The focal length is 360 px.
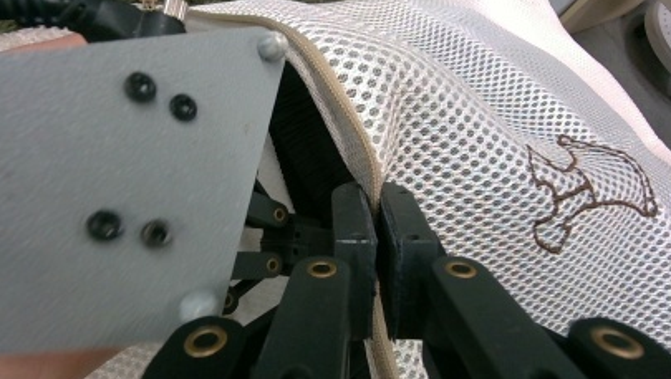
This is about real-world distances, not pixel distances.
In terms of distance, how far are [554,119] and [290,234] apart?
0.531 feet

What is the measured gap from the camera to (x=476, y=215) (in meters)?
0.16

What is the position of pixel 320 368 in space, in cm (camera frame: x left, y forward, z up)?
(0.3, 6.1, -3.1)

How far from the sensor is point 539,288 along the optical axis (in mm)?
175

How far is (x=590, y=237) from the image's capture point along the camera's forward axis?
0.17 meters

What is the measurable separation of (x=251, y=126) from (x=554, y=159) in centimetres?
16.1

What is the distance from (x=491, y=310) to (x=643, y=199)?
0.17 m

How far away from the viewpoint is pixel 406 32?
25.1 cm

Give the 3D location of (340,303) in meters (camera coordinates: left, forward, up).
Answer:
(-0.001, 0.077, -0.024)

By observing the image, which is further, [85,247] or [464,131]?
[464,131]

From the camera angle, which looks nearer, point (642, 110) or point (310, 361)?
point (310, 361)

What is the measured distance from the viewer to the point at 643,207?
0.597 feet

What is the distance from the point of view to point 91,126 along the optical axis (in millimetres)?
45

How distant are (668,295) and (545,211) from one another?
0.09 meters

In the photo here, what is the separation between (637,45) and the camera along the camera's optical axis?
4.778 feet

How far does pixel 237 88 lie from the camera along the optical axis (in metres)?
0.07

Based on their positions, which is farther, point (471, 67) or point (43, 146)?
point (471, 67)

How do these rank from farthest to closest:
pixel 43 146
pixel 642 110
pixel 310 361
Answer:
pixel 642 110
pixel 310 361
pixel 43 146

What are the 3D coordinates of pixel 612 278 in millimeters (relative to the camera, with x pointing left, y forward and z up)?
(-140, 180, -45)

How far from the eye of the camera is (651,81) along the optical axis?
139.2 cm

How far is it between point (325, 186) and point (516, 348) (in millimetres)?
102

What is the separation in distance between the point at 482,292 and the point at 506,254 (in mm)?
99

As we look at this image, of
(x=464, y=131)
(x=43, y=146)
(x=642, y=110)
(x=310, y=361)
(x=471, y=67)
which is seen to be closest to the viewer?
(x=43, y=146)
